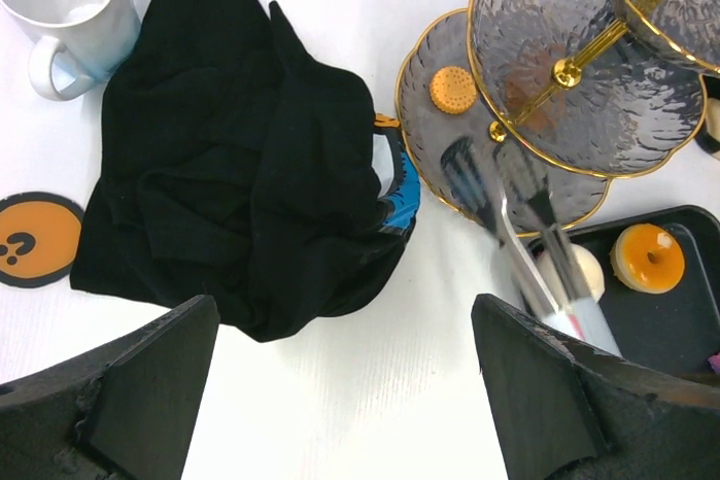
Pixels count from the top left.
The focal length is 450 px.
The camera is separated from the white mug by thirty-three centimetres.
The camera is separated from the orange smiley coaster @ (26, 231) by thirty-seven centimetres.
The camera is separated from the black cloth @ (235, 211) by thirty-five centimetres.
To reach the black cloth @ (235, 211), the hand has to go left.
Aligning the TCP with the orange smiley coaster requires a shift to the left.
